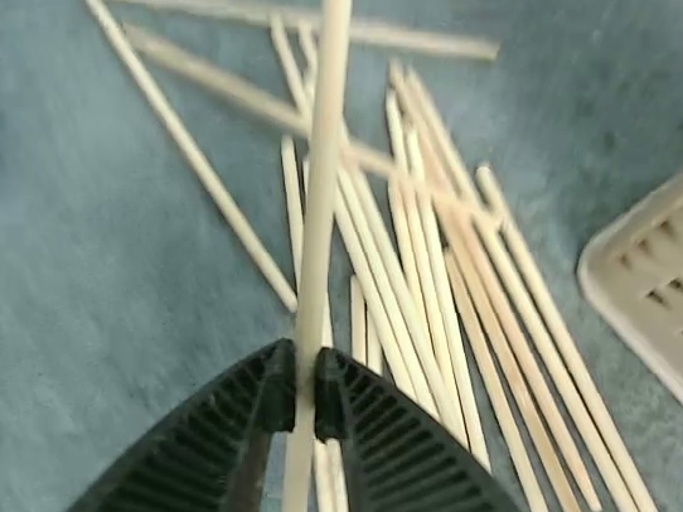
(1) Is the spot at pixel (111, 168) less than 10 centimetres out from the lens?
Solution: No
(2) Quick one: depth of the spot at pixel (681, 43)?
Solution: ~25.4 centimetres
(3) The spot at pixel (594, 143) and the spot at pixel (473, 430): which one is nearer to the camera?
Solution: The spot at pixel (473, 430)
(4) Estimate how far from the lens the spot at pixel (343, 266) is.
Solution: ~23.2 centimetres
